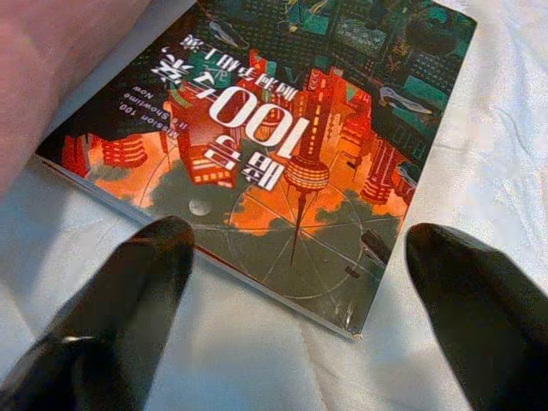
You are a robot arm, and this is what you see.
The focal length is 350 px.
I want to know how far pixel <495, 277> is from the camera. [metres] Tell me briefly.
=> The distance from the camera to pixel <495, 277> is 0.068 metres.
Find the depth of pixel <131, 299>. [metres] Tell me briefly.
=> Relative to the camera, pixel <131, 299> sits at a depth of 0.063 metres.
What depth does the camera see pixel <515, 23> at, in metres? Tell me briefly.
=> The depth of pixel <515, 23> is 0.250 metres.
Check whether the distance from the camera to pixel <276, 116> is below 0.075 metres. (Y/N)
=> N
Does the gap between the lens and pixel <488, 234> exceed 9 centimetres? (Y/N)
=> Y
